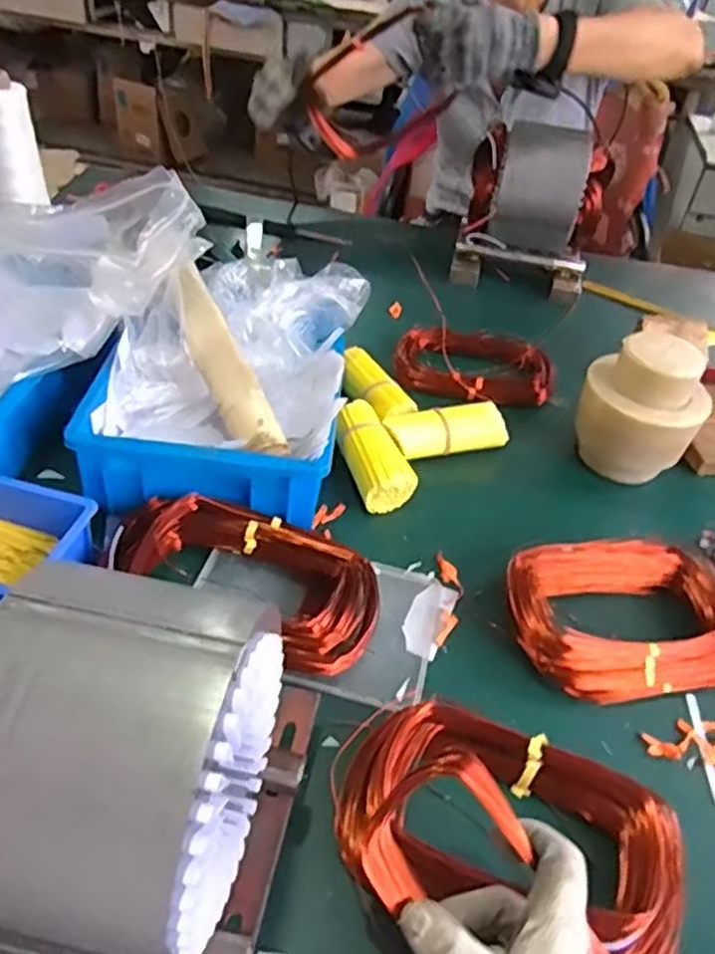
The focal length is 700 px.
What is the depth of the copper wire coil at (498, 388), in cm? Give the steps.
Endpoints: (392, 355), (554, 381)
Real span: about 18.2 cm
Span in the image = sqrt((554 - 392)^2 + (381 - 355)^2) = 164 px
Depth = focal length * real span / span in the image = 700 * 18.2 / 164 = 77.7 cm
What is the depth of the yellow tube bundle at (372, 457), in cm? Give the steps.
Endpoints: (351, 401), (398, 509)
Real span: about 10.7 cm
Span in the image = sqrt((398 - 351)^2 + (509 - 401)^2) = 118 px
Depth = focal length * real span / span in the image = 700 * 10.7 / 118 = 63.5 cm
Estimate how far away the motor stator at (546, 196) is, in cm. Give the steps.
Endpoints: (474, 157), (610, 181)
Real span: about 18.4 cm
Span in the image = sqrt((610 - 474)^2 + (181 - 157)^2) = 138 px
Depth = focal length * real span / span in the image = 700 * 18.4 / 138 = 93.3 cm
